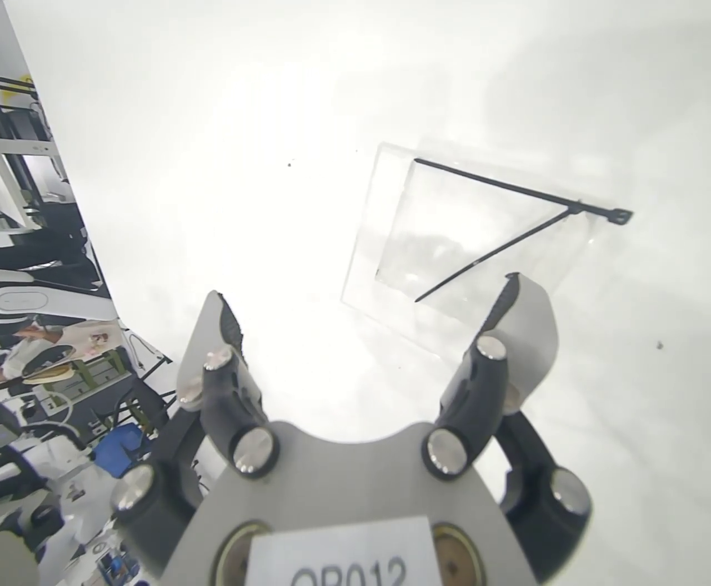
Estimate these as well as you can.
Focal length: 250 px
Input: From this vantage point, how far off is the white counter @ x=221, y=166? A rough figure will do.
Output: Roughly 22 centimetres.
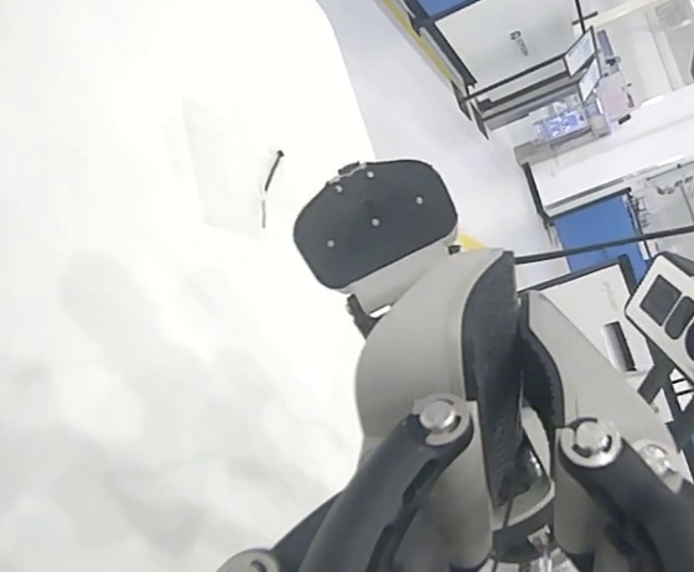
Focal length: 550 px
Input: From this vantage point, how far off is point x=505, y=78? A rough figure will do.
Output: Roughly 350 centimetres.
